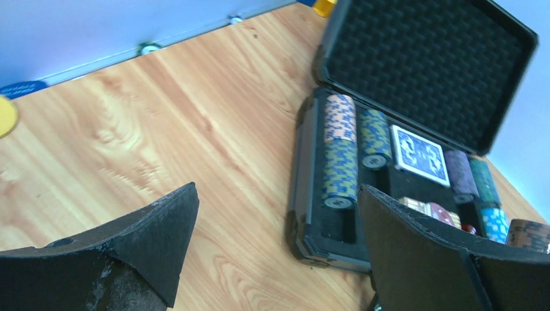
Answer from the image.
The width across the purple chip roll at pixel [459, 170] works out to 3.1 centimeters.
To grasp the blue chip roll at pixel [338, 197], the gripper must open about 3.5 centimeters.
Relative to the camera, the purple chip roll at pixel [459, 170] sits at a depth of 38.8 centimeters.
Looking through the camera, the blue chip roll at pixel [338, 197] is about 27.5 centimeters away.
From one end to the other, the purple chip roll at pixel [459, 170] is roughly 7.5 centimeters.
